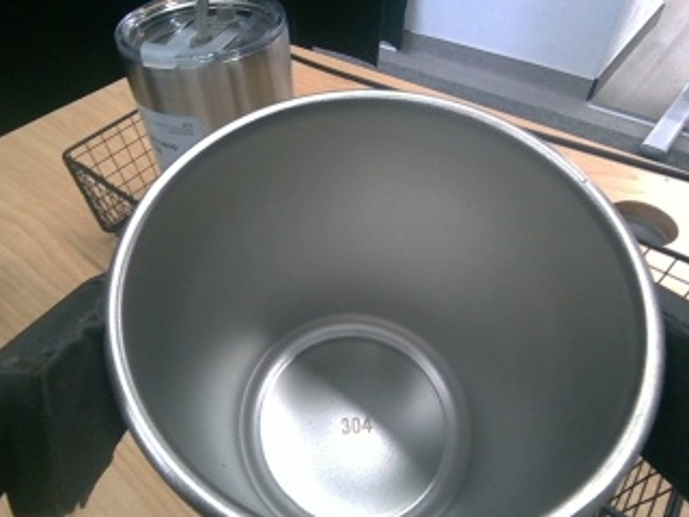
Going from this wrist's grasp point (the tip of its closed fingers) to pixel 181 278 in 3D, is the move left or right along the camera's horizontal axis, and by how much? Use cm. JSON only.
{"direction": "left", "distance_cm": 3.3}

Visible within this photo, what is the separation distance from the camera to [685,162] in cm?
150.3

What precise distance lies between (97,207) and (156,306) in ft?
1.035

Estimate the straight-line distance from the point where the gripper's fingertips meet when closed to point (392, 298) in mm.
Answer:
9

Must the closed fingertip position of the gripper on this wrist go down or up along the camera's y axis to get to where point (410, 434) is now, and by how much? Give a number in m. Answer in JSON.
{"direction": "down", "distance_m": 0.032}

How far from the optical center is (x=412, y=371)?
11.4cm

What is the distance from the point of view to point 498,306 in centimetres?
9.6

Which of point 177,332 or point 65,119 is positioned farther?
point 65,119

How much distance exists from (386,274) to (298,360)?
31 millimetres

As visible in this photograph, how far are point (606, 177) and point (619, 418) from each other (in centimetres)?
39.8

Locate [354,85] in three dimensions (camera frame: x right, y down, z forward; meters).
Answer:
(0.011, -0.193, 0.522)

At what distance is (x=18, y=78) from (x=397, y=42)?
5.422 feet

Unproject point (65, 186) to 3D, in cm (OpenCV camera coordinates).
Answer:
(-25.4, -6.6, 41.3)

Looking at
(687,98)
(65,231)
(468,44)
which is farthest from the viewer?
(468,44)

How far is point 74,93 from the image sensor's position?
0.787 meters

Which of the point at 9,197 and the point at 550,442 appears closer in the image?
the point at 550,442

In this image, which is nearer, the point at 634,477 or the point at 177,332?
the point at 177,332

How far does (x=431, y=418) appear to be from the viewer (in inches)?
4.17

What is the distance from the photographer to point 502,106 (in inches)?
68.57

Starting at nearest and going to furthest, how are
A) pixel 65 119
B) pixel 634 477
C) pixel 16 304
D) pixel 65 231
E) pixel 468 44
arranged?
1. pixel 634 477
2. pixel 16 304
3. pixel 65 231
4. pixel 65 119
5. pixel 468 44

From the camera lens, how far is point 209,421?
0.291 feet

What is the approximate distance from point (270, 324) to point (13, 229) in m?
0.374

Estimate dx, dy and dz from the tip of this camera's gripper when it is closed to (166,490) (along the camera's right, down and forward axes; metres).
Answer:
(-0.096, 0.115, 0.127)

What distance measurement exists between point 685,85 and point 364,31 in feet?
4.064

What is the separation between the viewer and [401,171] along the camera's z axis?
0.095m

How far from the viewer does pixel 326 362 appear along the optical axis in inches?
4.57

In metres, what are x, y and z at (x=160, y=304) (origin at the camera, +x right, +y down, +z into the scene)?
(-0.032, 0.008, 0.079)
